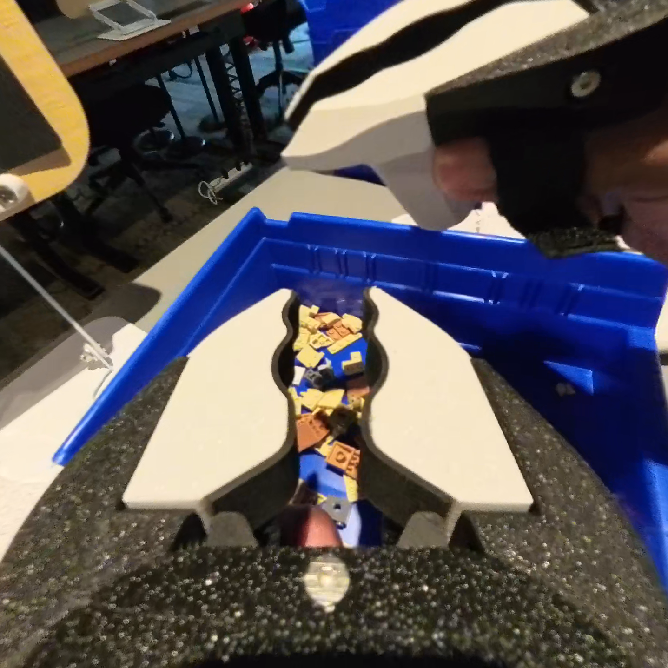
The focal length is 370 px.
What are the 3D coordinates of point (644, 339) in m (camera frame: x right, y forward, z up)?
(0.201, 0.243, -0.003)

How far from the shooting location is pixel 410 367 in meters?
0.09

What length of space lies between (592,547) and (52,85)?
0.34m

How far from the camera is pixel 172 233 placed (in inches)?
71.34

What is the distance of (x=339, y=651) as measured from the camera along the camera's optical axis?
0.04 m

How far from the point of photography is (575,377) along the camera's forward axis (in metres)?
0.28

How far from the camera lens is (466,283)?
272 millimetres

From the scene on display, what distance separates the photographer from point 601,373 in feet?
0.89

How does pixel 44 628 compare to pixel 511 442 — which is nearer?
pixel 44 628

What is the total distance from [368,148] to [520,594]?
0.11 meters

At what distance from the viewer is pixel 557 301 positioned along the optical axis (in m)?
0.25

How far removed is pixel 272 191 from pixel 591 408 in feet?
1.40

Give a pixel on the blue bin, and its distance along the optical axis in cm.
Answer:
[514,313], 27.3 cm

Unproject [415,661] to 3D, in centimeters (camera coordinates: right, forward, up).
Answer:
(0.9, 4.3, -3.7)

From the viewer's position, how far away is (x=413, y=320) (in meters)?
0.11

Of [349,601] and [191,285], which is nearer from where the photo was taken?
[349,601]

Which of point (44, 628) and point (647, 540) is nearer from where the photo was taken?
point (44, 628)
